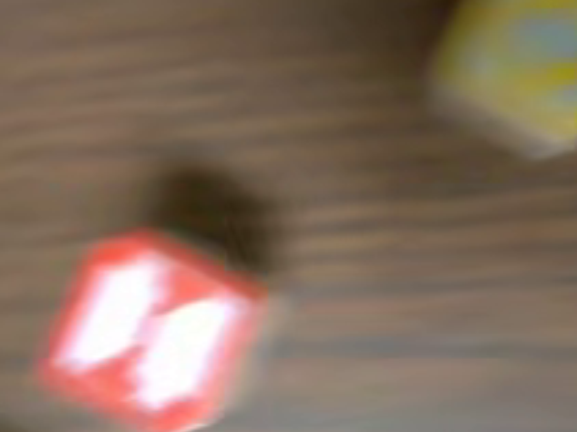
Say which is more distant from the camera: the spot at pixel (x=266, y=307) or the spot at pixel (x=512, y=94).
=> The spot at pixel (x=266, y=307).
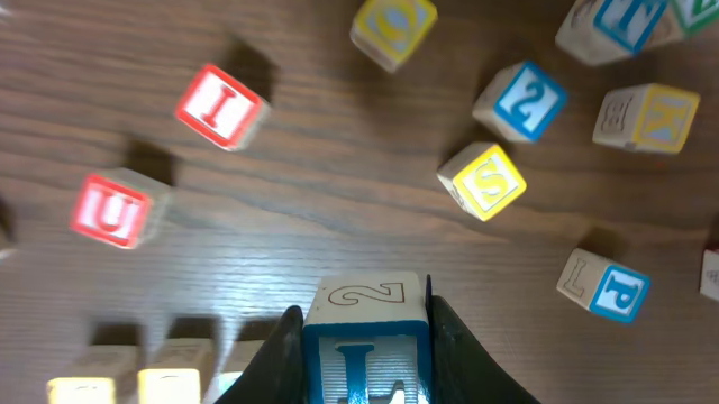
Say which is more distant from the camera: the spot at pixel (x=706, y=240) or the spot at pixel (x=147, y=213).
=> The spot at pixel (x=706, y=240).
